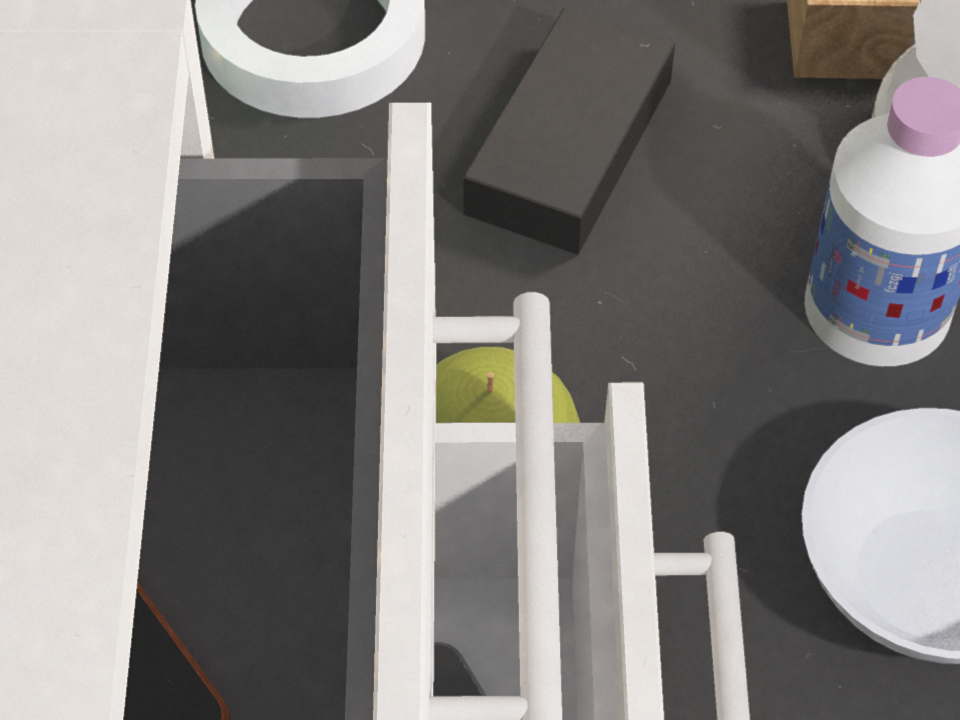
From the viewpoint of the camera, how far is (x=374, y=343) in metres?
0.58

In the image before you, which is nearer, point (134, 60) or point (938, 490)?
point (134, 60)

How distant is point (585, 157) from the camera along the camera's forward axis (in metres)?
0.93

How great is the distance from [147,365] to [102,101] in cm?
9.0

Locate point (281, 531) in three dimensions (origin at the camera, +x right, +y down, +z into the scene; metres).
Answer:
(-0.063, 0.054, 0.660)

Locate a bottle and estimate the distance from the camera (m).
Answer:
[892,231], 0.826 m

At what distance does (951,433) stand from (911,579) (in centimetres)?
6.1

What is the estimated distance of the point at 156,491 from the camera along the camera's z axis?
66.8cm

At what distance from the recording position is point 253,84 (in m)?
0.97

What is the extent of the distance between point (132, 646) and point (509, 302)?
13.02 inches

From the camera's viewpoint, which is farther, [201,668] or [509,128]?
[509,128]

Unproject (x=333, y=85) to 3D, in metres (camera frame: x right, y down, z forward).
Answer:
(-0.067, -0.126, 0.962)

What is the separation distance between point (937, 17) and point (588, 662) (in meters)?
0.31

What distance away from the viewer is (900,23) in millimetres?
961

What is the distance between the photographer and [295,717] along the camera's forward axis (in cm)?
62.3

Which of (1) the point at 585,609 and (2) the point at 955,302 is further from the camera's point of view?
(2) the point at 955,302

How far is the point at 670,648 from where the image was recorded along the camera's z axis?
0.82 metres

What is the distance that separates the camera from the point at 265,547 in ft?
2.15
